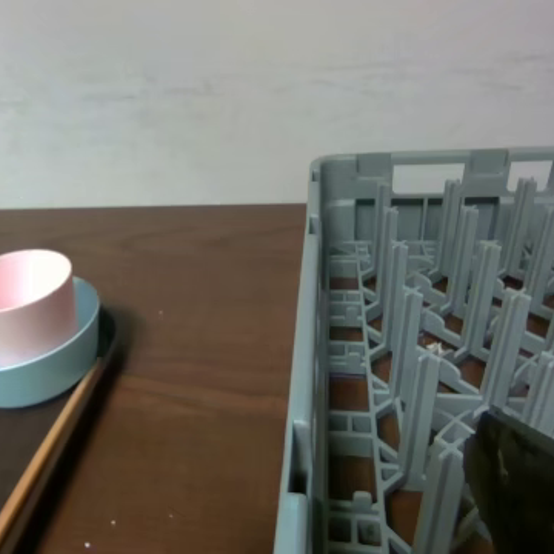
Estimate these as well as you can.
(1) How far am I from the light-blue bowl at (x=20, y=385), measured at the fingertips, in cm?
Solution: Estimated at 26.2 cm.
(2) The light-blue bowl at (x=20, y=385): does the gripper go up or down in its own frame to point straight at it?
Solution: Move down.
